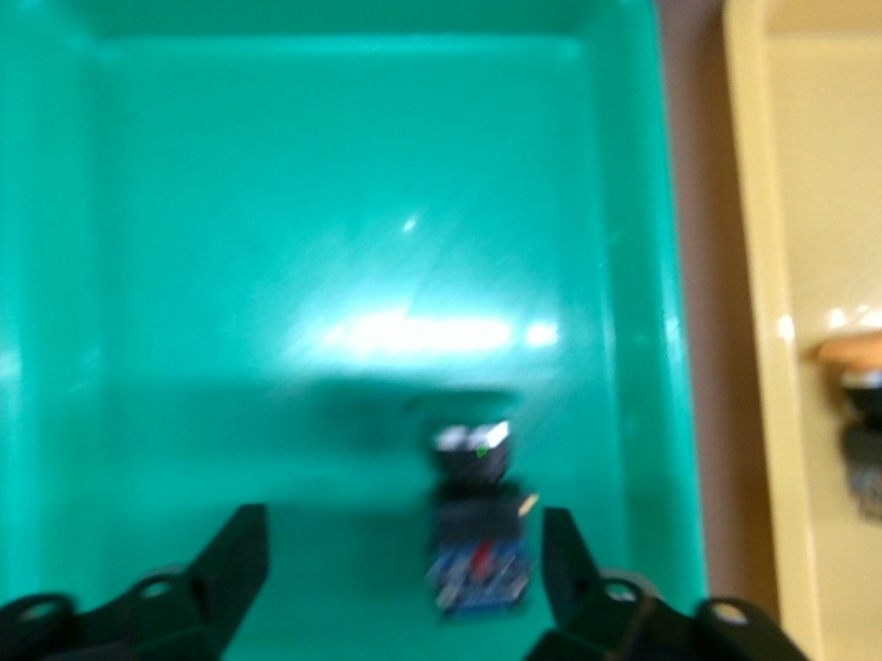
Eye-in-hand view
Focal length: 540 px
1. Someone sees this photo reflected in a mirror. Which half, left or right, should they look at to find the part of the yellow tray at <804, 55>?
left
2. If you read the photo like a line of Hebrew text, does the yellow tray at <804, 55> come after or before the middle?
before
